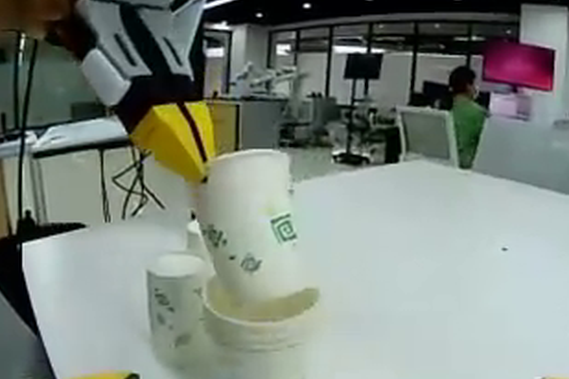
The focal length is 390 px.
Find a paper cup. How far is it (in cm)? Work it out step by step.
Location: (243, 199)
Endpoints: (236, 152), (262, 301)
Size in the image = sqrt((262 - 236)^2 + (301 - 152)^2) = 151 px
Actual size ≈ 8.6 cm
Distance from the camera = focal length * actual size / size in the image = 390 * 8.6 / 151 = 22.2 cm
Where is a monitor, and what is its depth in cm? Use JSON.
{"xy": [512, 63], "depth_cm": 276.6}
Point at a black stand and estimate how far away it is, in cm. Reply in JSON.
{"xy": [350, 155], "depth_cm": 492.2}
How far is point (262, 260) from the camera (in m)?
0.213
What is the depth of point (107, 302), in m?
0.368
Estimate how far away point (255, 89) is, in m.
5.407
